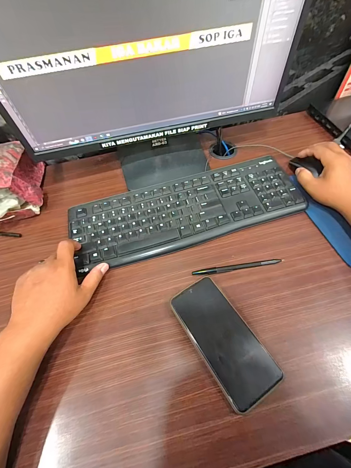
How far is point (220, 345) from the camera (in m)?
0.303
